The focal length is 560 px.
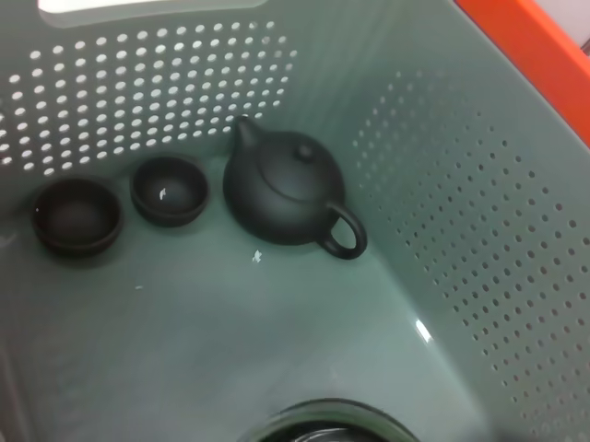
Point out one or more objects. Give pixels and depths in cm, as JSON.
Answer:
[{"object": "dark teapot", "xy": [288, 191], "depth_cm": 34.0}]

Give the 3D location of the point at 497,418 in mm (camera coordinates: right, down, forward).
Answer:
(119, 118, 340)

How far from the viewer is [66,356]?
0.955 ft

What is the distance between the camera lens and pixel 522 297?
0.987ft

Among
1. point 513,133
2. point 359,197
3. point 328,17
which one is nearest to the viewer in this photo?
point 513,133

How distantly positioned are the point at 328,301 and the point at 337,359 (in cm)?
3.8

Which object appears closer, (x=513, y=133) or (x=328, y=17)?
(x=513, y=133)

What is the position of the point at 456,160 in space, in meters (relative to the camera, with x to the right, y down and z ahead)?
(0.085, -0.034, 0.305)

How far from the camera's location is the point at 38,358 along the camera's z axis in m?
0.286

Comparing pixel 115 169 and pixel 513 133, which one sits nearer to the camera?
pixel 513 133

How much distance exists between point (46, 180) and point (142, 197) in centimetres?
5.2

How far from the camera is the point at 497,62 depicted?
0.266 metres

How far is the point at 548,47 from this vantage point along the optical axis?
0.808ft

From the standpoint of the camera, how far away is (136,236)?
33.8 cm

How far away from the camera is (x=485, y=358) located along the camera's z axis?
1.101 feet

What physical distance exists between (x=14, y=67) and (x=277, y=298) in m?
0.189

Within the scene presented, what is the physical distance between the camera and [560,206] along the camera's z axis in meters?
0.268

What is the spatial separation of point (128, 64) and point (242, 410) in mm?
191
